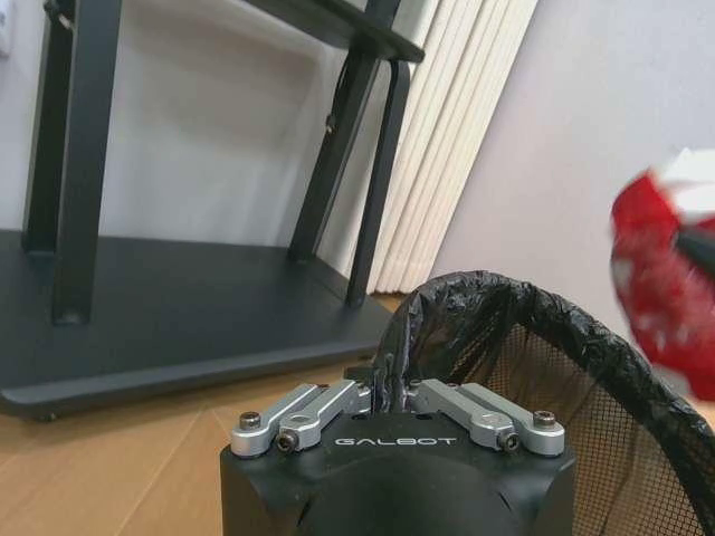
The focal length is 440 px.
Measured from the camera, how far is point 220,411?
643mm

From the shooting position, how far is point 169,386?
21.74 inches

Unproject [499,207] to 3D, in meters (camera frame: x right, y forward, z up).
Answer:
(0.399, 1.239, 0.191)

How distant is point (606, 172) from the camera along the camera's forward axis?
1054 millimetres

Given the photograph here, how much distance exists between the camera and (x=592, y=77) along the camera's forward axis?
1.068 metres

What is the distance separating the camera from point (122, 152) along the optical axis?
2.693 feet

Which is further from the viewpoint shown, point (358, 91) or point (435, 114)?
point (435, 114)

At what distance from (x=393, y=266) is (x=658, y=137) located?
693mm

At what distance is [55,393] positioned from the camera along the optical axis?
1.514ft

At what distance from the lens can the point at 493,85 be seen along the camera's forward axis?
115.5cm

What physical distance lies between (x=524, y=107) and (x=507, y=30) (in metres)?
0.197

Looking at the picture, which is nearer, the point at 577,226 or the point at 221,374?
the point at 221,374

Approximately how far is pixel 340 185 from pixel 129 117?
48.2 centimetres

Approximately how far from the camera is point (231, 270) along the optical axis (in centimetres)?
89.4

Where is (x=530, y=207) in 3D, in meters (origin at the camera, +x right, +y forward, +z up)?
(0.462, 1.180, 0.182)

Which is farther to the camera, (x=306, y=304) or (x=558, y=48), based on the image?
(x=558, y=48)

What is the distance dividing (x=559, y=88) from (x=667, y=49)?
230 mm
